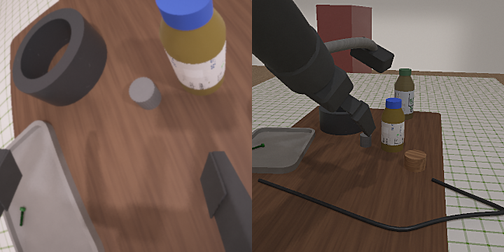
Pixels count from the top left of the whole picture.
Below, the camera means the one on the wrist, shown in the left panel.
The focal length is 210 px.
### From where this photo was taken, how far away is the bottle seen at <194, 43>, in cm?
about 10.7 centimetres

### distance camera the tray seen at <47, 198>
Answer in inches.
about 8.5 inches

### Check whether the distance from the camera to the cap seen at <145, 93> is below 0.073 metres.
nope

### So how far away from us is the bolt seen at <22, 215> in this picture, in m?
about 0.220 metres

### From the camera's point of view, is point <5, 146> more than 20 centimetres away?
yep

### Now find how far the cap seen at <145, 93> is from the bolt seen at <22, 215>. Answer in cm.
about 20.4 centimetres

